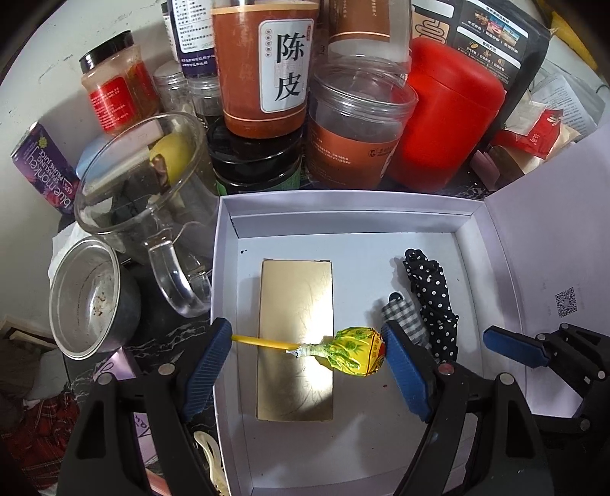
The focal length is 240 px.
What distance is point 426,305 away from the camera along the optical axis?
6.42 inches

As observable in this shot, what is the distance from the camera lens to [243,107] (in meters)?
0.115

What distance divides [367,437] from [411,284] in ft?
0.426

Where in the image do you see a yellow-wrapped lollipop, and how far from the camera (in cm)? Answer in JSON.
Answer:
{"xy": [357, 353], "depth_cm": 9.8}

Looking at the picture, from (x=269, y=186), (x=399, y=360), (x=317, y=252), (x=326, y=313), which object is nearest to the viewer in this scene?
(x=399, y=360)

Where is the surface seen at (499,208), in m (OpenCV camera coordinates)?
(0.169, -0.043, 0.147)

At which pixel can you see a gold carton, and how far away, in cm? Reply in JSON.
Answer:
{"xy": [296, 305], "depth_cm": 13.5}

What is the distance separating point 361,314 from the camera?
0.567ft

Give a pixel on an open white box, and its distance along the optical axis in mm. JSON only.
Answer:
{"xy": [343, 214], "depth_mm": 172}

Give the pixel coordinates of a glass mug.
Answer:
(145,183)

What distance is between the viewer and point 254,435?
132 millimetres

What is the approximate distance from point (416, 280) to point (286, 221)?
11.1 centimetres

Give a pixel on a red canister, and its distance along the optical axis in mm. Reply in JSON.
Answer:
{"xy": [446, 115], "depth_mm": 137}

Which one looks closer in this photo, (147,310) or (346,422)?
(346,422)

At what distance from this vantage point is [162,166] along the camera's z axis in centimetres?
17.0

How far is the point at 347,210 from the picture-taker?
169 mm

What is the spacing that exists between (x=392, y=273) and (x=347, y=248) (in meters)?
0.044

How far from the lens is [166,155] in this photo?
0.168 meters

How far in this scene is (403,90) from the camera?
0.425ft

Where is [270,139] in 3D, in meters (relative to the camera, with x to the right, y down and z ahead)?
(-0.022, -0.078, 0.140)

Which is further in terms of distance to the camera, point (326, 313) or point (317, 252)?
point (317, 252)

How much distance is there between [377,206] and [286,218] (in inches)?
2.69

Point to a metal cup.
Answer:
[88, 298]
